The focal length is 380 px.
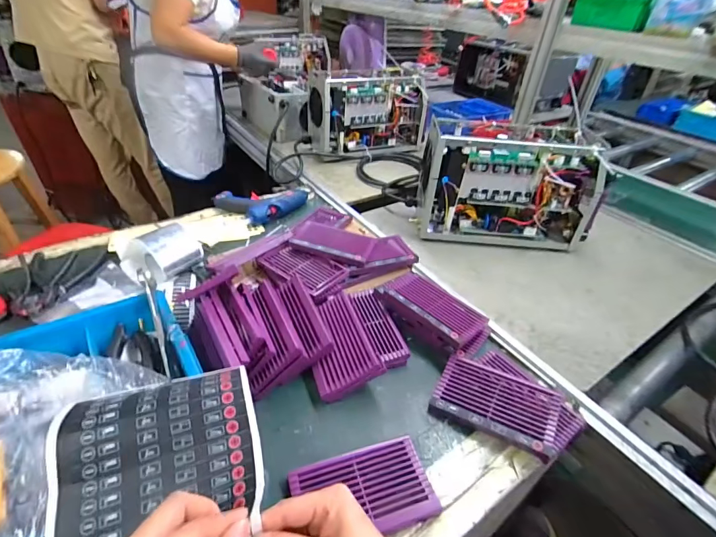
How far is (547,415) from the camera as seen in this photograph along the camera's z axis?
476mm

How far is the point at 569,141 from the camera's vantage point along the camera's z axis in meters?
0.777

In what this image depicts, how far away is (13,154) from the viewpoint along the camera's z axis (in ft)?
4.145

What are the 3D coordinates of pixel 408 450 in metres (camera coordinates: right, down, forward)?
(0.060, 0.216, 0.445)

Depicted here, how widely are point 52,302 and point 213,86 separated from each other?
0.985 m

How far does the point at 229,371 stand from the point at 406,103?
1.033 metres

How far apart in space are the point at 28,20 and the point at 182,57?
0.842 metres

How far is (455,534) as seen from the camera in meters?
0.388

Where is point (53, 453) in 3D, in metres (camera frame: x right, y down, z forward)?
(-0.265, 0.161, 0.327)

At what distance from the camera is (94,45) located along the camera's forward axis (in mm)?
1469

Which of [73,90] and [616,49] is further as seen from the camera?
[73,90]

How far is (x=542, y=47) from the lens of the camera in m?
1.052

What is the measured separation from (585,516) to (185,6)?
1787mm

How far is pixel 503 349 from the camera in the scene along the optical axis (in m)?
0.602

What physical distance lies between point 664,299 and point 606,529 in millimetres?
592

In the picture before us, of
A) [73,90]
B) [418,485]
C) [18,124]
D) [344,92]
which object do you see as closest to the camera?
[418,485]

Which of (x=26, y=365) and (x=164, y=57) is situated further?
(x=164, y=57)

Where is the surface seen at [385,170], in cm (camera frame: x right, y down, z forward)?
(8.3, -30.2, 115.9)

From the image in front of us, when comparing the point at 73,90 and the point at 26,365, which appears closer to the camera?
the point at 26,365

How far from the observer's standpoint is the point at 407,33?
8.082ft

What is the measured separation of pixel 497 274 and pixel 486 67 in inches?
66.26

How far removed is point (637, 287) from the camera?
1.000m

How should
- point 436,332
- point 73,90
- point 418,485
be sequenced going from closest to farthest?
point 418,485, point 436,332, point 73,90
